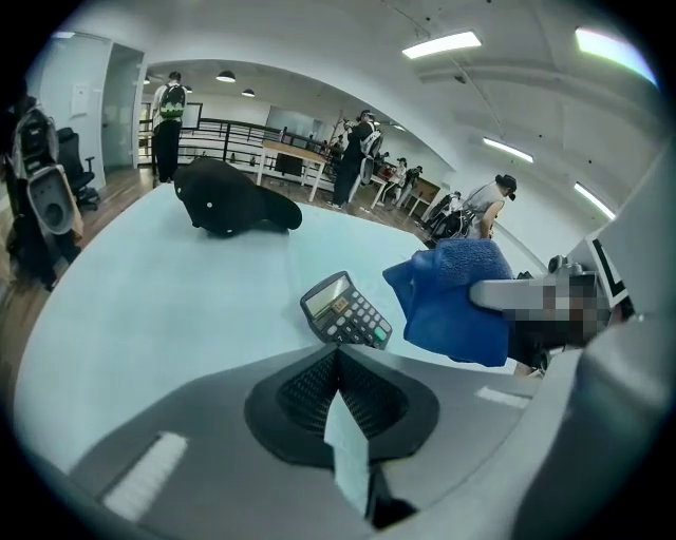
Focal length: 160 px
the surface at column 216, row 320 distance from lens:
0.18 m.
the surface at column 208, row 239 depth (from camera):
0.27 m.
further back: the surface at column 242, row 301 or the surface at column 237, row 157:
The surface at column 237, row 157.
